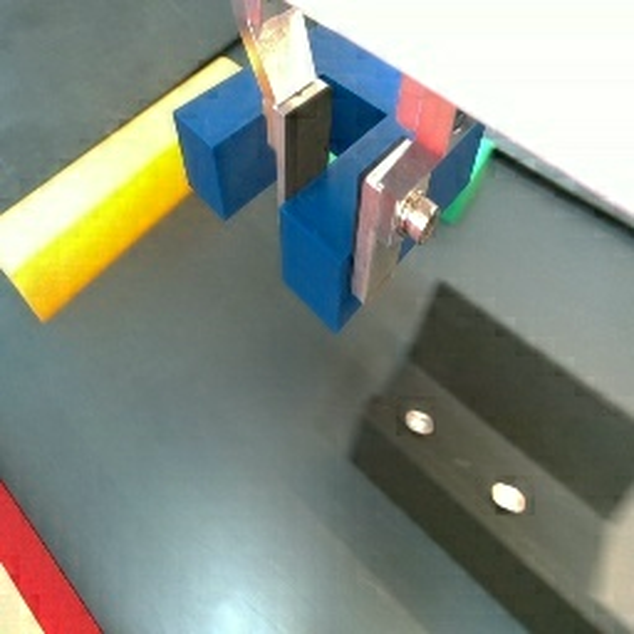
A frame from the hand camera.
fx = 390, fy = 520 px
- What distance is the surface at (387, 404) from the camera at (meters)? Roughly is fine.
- 0.22 meters
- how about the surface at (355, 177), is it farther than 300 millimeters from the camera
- No
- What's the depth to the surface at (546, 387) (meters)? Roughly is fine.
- 0.20 meters
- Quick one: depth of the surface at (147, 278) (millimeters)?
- 263 millimeters
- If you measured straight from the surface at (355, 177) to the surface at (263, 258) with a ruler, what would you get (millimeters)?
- 122 millimeters
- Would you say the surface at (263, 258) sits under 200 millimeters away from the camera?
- No
